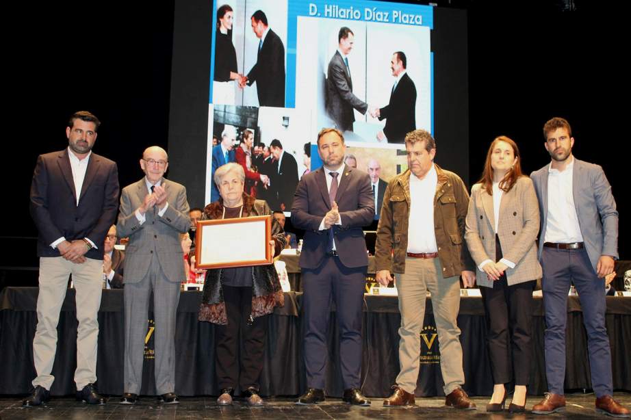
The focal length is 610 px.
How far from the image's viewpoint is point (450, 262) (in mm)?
3926

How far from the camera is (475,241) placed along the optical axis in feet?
13.1

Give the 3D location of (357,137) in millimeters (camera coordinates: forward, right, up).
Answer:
(7770, 539, 924)

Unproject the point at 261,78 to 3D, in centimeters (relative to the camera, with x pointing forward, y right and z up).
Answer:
(763, -68, 166)

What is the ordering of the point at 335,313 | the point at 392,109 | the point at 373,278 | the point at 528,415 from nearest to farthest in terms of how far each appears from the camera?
1. the point at 528,415
2. the point at 335,313
3. the point at 373,278
4. the point at 392,109

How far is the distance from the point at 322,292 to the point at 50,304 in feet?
5.76

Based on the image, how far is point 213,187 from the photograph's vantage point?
7438 mm

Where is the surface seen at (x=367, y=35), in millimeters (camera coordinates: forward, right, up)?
(7957, 677, 2292)

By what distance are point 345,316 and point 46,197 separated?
2137 millimetres

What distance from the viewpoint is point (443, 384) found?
171 inches

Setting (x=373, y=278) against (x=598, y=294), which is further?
(x=373, y=278)

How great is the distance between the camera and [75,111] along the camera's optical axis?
27.1 ft

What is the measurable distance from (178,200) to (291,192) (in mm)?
3393

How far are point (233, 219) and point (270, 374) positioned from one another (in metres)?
1.13

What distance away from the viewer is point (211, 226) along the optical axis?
4055mm

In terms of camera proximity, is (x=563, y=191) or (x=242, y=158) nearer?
(x=563, y=191)

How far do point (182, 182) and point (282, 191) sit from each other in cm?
123

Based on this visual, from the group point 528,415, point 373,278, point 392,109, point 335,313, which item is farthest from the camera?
point 392,109

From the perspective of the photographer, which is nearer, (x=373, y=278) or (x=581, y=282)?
(x=581, y=282)

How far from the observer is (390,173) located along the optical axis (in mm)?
7773

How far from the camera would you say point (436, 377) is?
14.4ft

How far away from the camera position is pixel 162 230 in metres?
4.09

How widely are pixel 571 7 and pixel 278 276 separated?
691 centimetres
